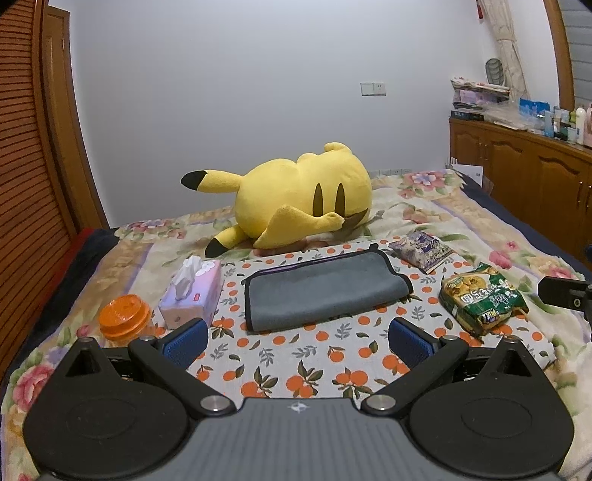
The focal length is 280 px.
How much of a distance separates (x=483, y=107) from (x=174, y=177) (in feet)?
6.894

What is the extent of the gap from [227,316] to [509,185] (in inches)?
64.99

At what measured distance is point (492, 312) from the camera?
1.193 ft

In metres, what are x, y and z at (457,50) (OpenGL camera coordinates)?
(1.192, 1.442, -1.473)

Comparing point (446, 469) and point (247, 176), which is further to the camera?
point (247, 176)

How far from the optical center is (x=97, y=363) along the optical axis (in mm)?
68

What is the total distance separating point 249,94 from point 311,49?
488 millimetres

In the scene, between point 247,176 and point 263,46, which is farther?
point 263,46

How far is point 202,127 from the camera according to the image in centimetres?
161.5

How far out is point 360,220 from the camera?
77.3 centimetres

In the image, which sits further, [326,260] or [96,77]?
[96,77]

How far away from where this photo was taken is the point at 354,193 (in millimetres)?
740

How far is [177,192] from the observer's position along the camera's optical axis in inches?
69.99

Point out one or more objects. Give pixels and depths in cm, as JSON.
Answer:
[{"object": "grey towel", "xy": [324, 292], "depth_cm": 52.0}, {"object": "tissue box", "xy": [192, 292], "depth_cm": 48.7}, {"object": "orange-patterned cloth", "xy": [297, 356], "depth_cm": 40.4}]

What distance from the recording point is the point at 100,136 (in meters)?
1.507

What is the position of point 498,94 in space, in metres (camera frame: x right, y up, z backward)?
(1.365, 1.020, -1.340)

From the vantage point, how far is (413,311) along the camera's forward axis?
1.497 ft

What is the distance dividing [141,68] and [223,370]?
1869mm
